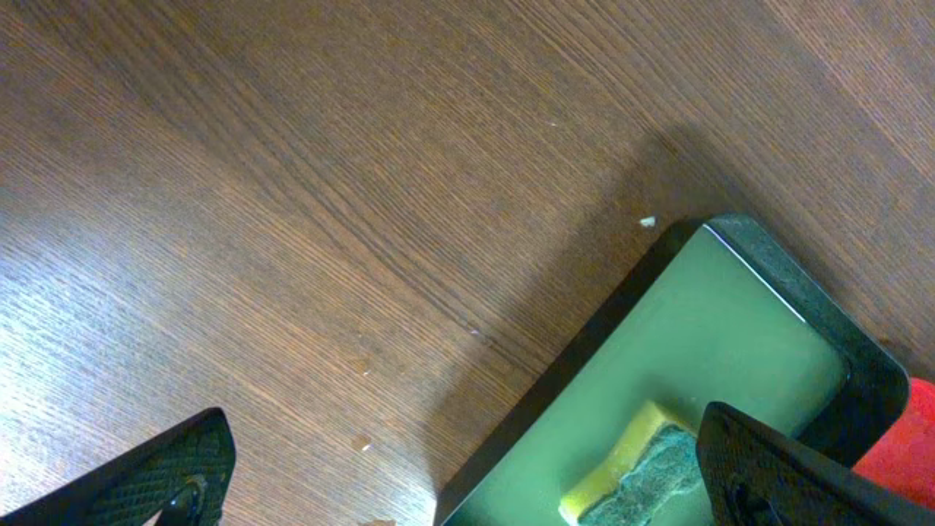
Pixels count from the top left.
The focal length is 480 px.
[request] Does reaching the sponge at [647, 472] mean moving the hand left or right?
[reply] I'm going with right.
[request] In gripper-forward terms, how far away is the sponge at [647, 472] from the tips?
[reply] I'd say 0.136 metres.
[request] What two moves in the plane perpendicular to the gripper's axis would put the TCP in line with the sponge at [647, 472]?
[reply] It's 0.112 metres to the right and 0.174 metres down.
